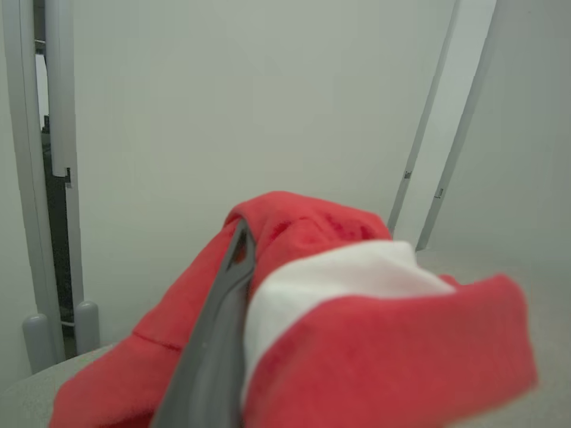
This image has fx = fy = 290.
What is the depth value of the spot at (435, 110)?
about 97.5 cm
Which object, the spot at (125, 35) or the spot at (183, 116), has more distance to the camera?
the spot at (183, 116)
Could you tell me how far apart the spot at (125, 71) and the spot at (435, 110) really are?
about 92.8 cm
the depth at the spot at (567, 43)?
about 71.6 cm
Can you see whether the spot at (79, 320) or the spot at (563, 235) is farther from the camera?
the spot at (563, 235)
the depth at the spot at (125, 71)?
about 40.6 cm
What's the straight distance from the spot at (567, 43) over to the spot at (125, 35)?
about 99.2 cm
